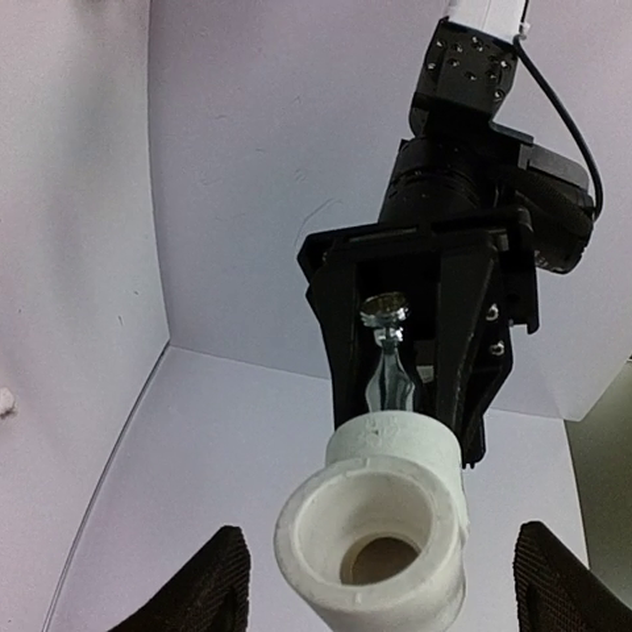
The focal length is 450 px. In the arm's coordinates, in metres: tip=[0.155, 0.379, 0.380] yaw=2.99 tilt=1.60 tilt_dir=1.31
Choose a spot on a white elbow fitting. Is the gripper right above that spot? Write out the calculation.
White elbow fitting: pixel (373, 532)
Going straight down, the gripper lands at: (389, 543)
Offset right in the picture ≈ 0.006 m (measured parallel to the ground, though from here the point appears left of the landing spot)
Offset up in the picture ≈ 0.001 m
Picture right, in the arm's axes = (cos(yaw), sin(yaw)) = (cos(2.99), sin(2.99)) = (-0.989, 0.151)
Picture up, in the arm's axes = (-sin(yaw), cos(yaw)) = (-0.151, -0.989)
Move = offset right × picture right + offset up × picture up = 0.006 × (-0.989, 0.151) + 0.001 × (-0.151, -0.989) = (-0.006, 0.000) m
Target = tip + move = (0.155, 0.379) + (-0.006, 0.000) = (0.149, 0.379) m
Distance to move = √((-0.006)² + 0.000²) = 0.006 m
Lined up (within 0.02 m)? 0.006 < 0.02, so yes
